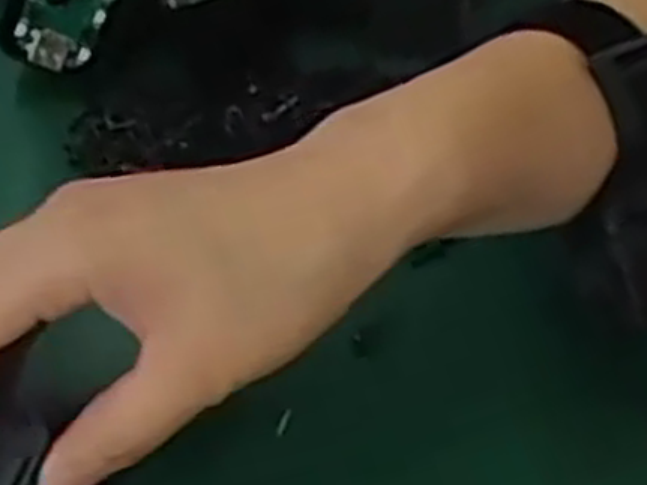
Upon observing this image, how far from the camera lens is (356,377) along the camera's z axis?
352 mm

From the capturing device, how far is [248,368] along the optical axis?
0.289m

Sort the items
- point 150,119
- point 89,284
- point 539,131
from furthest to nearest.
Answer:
point 150,119, point 539,131, point 89,284

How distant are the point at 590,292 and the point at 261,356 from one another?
0.361ft

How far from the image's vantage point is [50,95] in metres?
0.432

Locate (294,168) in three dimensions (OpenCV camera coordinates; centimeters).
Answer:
(-0.7, -1.9, 29.9)

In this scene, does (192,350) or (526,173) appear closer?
(192,350)

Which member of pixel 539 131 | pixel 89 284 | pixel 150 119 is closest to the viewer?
pixel 89 284

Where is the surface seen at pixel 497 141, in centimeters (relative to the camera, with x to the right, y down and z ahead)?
(4.6, -2.7, 30.7)

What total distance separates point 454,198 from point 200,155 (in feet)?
0.502

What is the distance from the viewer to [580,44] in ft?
1.088

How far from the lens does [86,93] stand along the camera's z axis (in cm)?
43.4

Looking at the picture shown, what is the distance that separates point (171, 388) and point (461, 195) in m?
0.090

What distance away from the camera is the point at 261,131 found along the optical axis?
43.1 cm

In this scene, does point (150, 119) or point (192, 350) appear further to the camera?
point (150, 119)

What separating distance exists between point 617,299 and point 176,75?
7.71 inches

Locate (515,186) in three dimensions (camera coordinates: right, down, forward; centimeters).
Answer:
(5.2, -1.5, 31.5)

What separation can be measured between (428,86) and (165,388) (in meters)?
0.110

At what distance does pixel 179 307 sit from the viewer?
0.282 m

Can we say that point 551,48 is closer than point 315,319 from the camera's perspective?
No

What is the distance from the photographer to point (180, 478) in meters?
0.336

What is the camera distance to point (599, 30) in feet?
1.101

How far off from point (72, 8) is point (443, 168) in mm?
201
